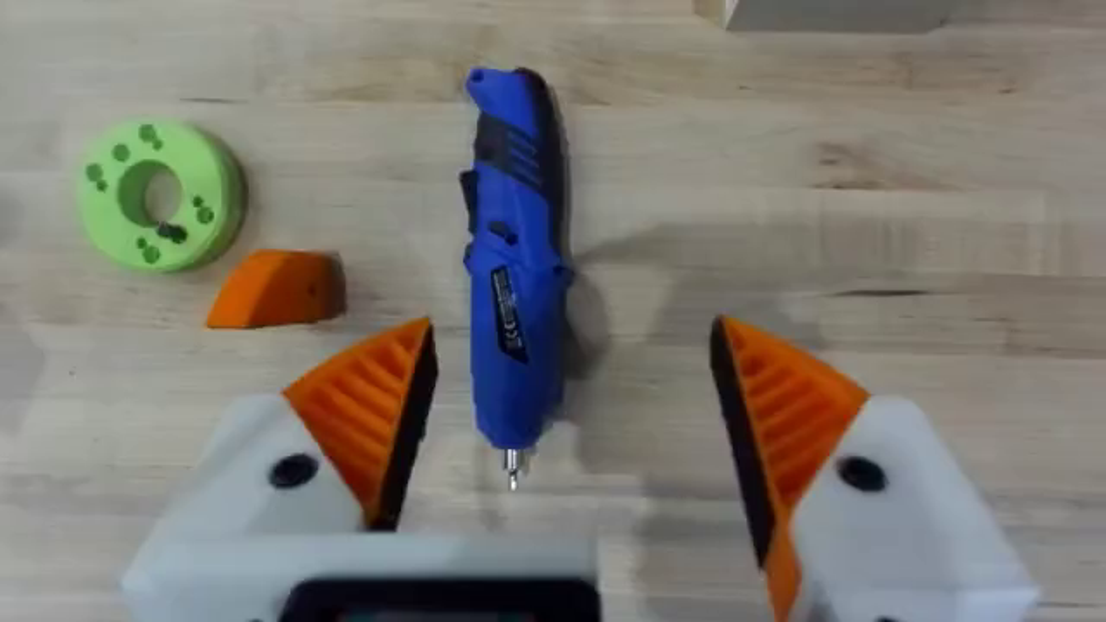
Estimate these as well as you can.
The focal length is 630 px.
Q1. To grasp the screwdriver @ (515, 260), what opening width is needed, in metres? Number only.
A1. 0.055

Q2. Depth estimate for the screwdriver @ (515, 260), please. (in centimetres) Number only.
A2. 32.6

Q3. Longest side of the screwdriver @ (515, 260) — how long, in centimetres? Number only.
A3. 20.1

